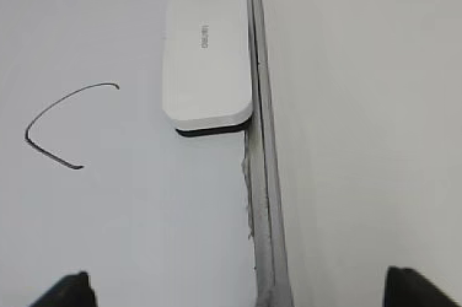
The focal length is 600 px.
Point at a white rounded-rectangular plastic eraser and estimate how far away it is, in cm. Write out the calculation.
Pixel: (207, 77)
Edge pixels: (164, 61), (248, 56)
Apparent size = √((248 − 164)² + (61 − 56)²) = 84 px
Physical size ≈ 6.2 cm
Depth = focal length × physical size ÷ apparent size = 600 × 6.2 ÷ 84 = 44.3 cm
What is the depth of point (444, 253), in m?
0.35
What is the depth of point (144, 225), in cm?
38.2
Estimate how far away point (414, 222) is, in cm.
36.6
